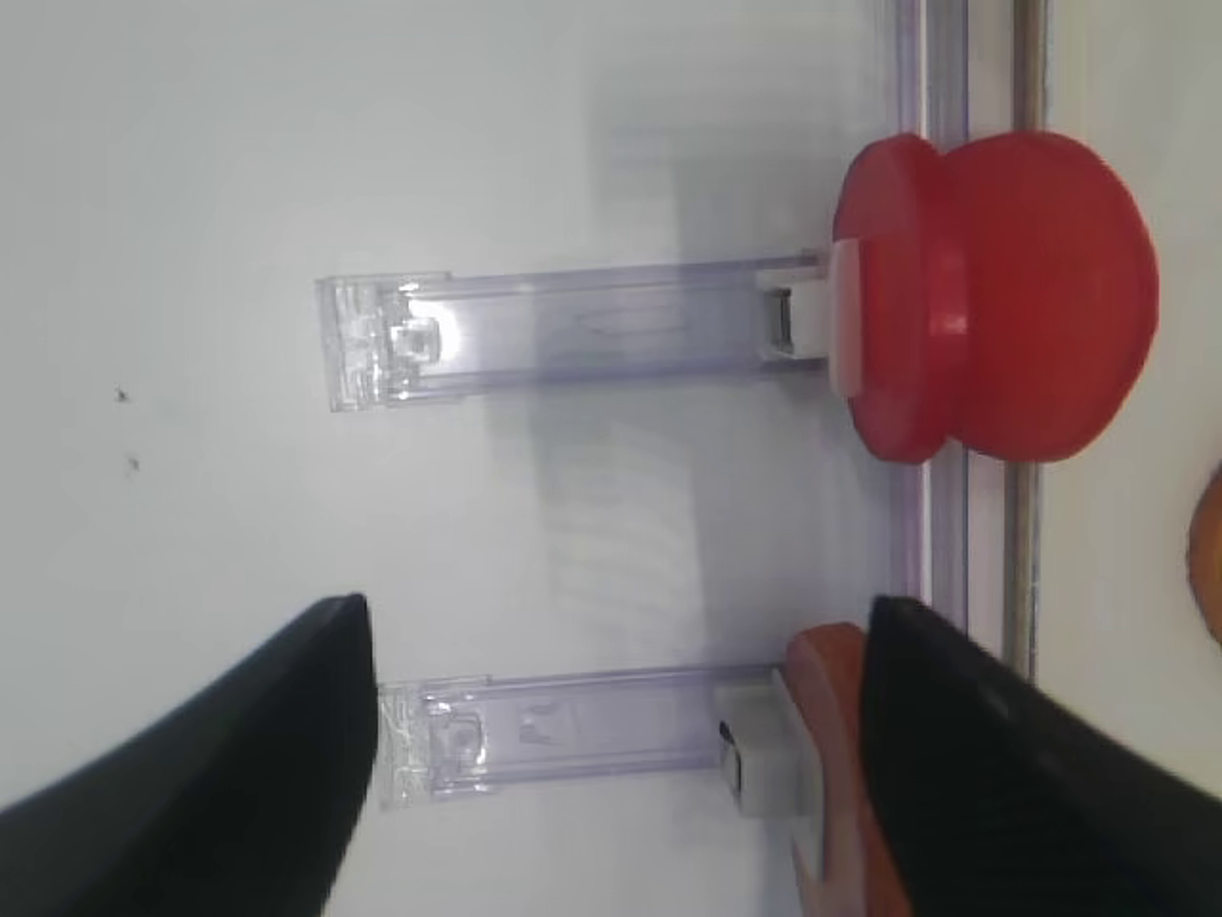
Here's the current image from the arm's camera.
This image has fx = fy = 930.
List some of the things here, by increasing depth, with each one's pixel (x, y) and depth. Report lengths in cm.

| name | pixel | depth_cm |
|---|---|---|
| red round knob | [1009, 283] | 21.9 |
| clear plastic rail | [390, 341] | 27.5 |
| clear plastic rail | [474, 736] | 29.9 |

